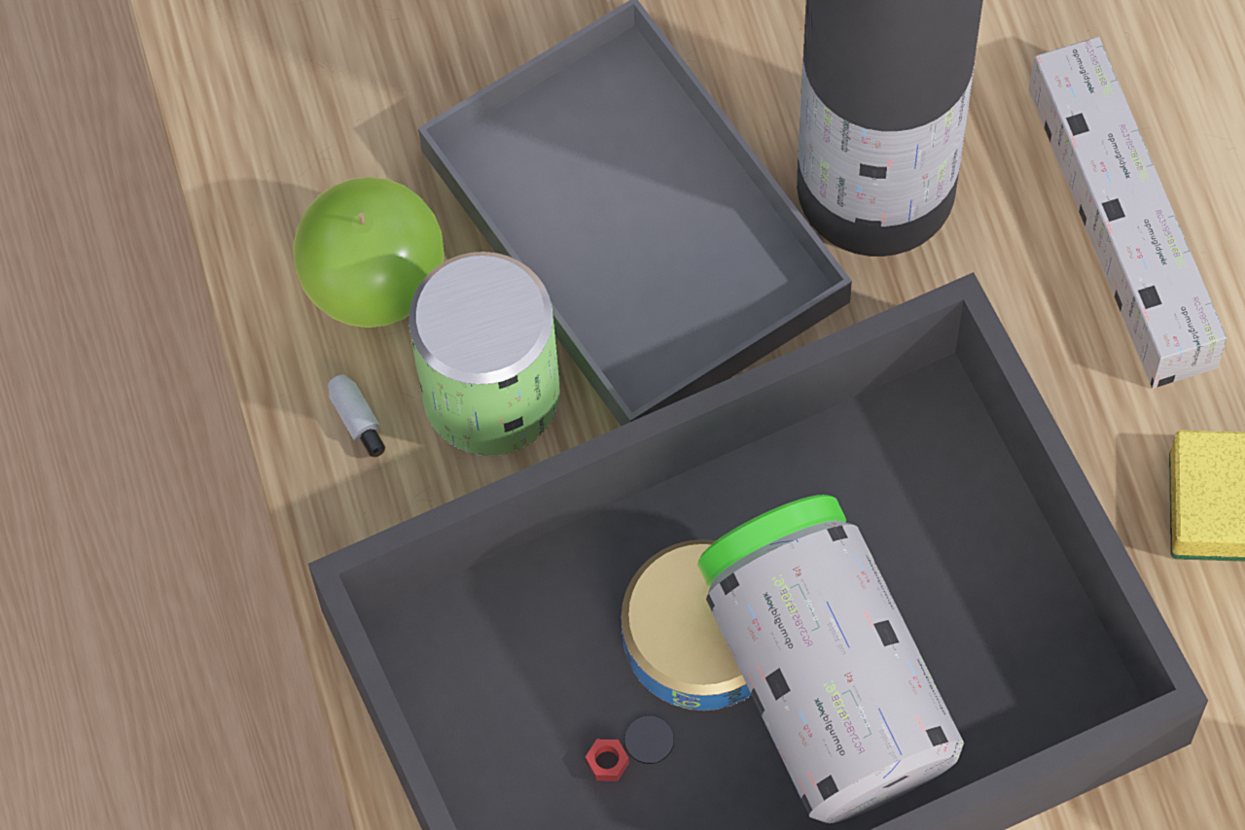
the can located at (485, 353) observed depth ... 1.96 meters
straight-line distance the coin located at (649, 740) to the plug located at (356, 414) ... 0.24 meters
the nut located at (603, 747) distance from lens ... 1.98 meters
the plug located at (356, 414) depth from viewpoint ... 2.05 meters
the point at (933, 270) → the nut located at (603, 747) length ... 0.33 meters
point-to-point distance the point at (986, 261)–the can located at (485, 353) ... 0.30 meters
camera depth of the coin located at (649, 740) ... 1.99 meters
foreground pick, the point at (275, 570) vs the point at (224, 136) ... the point at (224, 136)
